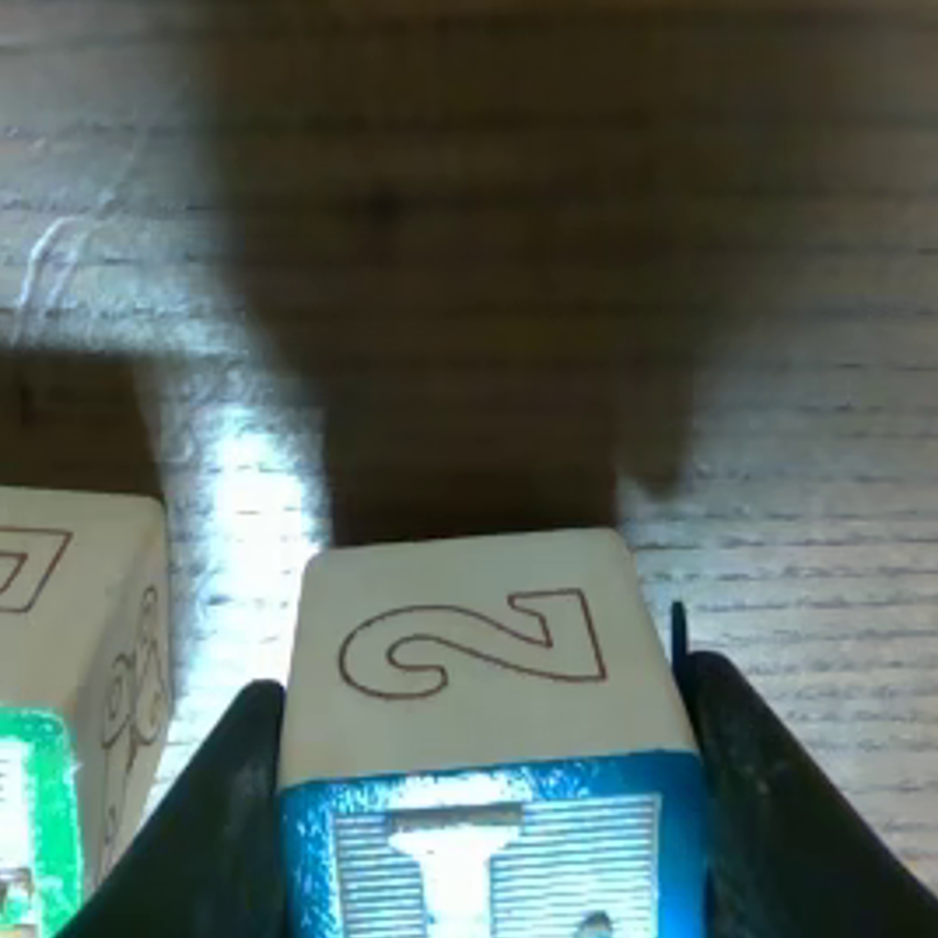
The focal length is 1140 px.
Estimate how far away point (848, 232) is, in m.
0.10
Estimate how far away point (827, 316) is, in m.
0.10
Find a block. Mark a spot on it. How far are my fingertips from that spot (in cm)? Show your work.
Where the fingertips would meet: pixel (455, 776), depth ~ 9.5 cm
Block: pixel (495, 799), depth ~ 7.7 cm
Ahead = object depth - fingertip depth = 7.7 - 9.5 = -1.8 cm
Right of the fingertips ~ 0.3 cm
Down from the fingertips ~ -0.5 cm
Total distance = sqrt(ahead**2 + right**2 + down**2) = sqrt((-1.8)**2 + 0.3**2 + (-0.5)**2) = 1.9 cm
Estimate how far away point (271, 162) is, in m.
0.10
